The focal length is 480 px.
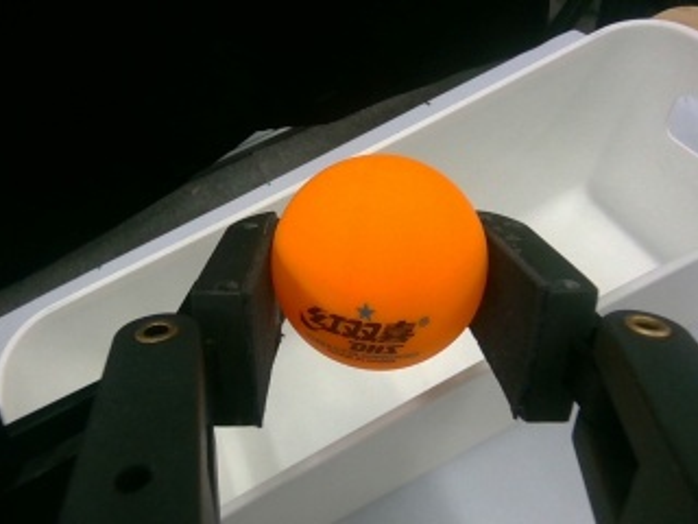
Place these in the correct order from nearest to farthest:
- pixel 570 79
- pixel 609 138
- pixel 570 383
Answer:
pixel 570 383, pixel 570 79, pixel 609 138

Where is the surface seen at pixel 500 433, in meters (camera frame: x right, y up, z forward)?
(0.066, -0.075, 0.207)

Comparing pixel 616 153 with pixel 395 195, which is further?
pixel 616 153

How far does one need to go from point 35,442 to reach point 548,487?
19.0 centimetres

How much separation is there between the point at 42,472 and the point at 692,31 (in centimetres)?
24.1

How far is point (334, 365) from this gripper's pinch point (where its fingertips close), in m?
0.144

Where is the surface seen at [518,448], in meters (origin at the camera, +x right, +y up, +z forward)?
(0.072, -0.079, 0.203)

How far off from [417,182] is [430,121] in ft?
0.339

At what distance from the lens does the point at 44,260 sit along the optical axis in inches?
45.17

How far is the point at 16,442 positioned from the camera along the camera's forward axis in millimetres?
63

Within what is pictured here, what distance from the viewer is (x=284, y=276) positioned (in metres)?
0.090

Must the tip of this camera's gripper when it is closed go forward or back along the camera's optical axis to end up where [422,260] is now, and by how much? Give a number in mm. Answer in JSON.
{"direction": "back", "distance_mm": 28}

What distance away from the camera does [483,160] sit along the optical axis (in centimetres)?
21.7

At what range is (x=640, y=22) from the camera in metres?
0.194

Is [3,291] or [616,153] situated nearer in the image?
[616,153]

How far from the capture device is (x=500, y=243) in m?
0.091

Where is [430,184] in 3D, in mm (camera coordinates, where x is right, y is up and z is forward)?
(16, 16, 96)

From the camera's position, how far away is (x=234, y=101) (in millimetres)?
1035

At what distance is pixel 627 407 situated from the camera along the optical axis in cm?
6.3

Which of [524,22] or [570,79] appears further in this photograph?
[524,22]

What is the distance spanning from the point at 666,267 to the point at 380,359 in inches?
3.74

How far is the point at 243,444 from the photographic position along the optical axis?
0.768ft

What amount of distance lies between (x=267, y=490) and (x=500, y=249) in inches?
3.41

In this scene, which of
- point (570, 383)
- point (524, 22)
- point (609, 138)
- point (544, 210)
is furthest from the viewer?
point (524, 22)

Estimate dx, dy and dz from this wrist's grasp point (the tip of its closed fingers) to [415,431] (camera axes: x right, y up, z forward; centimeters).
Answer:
(1.4, -4.5, 3.2)

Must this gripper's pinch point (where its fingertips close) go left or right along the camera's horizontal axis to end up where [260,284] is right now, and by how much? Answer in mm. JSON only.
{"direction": "left", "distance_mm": 22}

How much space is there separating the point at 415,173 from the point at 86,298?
14.1 cm
